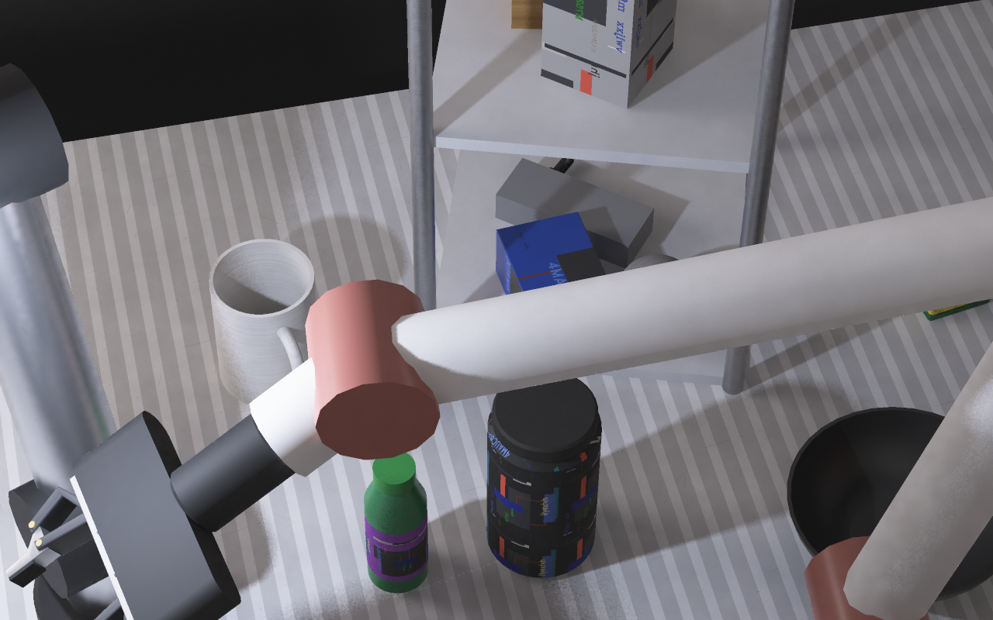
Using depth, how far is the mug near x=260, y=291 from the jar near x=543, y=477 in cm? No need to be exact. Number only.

33

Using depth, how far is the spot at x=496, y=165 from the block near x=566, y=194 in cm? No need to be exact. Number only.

9

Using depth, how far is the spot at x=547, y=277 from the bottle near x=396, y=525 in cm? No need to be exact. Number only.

28

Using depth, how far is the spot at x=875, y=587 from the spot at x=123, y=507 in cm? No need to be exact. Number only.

47

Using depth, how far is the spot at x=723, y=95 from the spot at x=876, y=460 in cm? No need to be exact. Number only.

30

